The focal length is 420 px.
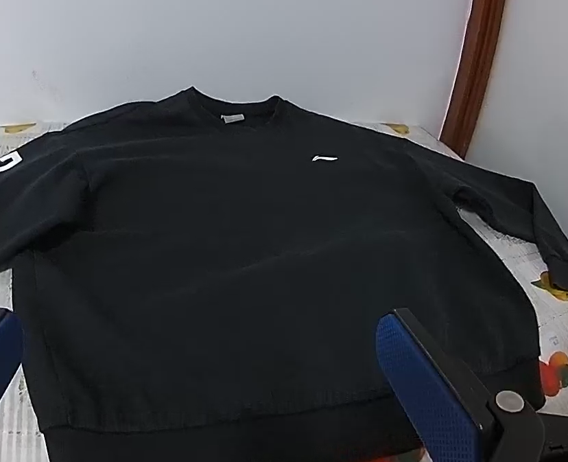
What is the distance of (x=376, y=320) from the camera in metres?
0.396

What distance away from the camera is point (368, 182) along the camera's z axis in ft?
2.034

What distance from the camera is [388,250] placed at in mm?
480

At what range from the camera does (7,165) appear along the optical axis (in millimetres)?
495

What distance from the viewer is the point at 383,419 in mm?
323

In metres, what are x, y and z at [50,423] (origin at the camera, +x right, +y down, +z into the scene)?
(-0.154, 0.140, 0.242)

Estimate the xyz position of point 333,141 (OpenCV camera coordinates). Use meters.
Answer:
(0.088, -0.150, 0.716)

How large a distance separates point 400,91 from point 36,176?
2.337 ft

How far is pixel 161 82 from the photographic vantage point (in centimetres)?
66.3

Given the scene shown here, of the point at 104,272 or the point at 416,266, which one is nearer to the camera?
the point at 104,272

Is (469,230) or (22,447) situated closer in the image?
(22,447)

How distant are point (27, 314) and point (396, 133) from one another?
746mm

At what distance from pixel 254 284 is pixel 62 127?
45.7 cm

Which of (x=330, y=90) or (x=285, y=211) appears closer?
(x=285, y=211)

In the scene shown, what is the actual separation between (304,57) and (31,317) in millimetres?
625

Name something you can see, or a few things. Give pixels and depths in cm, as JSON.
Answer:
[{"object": "black sweatshirt", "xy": [243, 263], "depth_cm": 43.2}]

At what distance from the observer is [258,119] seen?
72.9 cm

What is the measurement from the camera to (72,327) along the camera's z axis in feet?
1.038
